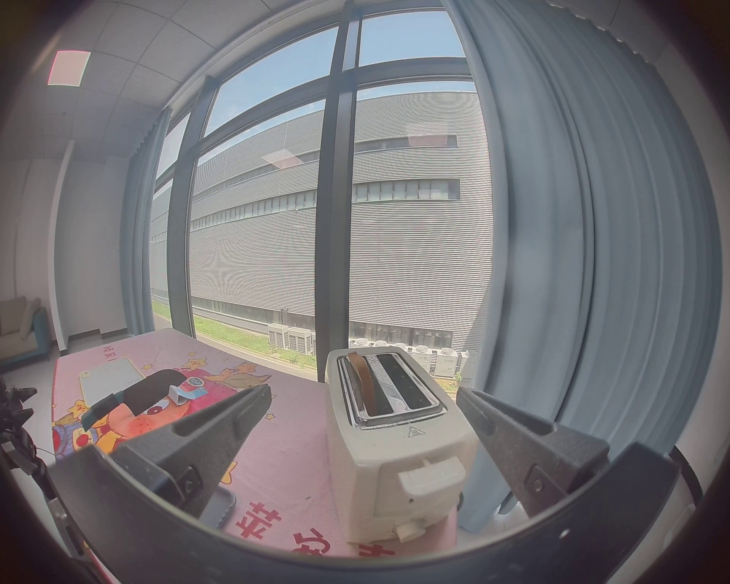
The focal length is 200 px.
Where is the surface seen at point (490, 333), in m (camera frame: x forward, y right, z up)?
(0.418, 0.302, -0.100)

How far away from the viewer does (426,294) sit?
65.1cm

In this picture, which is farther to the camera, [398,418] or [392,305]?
[392,305]

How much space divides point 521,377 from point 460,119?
2.630ft

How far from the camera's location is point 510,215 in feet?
1.266

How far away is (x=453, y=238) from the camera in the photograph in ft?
1.964

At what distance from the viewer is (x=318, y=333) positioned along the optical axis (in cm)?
69.0

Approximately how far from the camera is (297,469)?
0.211 meters

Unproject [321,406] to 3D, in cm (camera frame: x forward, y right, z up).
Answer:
(35.4, -8.4, -22.8)

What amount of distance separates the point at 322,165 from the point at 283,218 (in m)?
0.289

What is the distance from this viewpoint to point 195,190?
3.347 ft

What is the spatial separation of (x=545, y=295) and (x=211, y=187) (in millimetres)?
1598

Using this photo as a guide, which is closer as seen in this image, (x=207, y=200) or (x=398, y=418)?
(x=398, y=418)

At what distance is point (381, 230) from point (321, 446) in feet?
2.042

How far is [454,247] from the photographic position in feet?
1.970

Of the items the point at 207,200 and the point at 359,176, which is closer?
the point at 359,176

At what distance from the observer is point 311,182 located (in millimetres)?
705
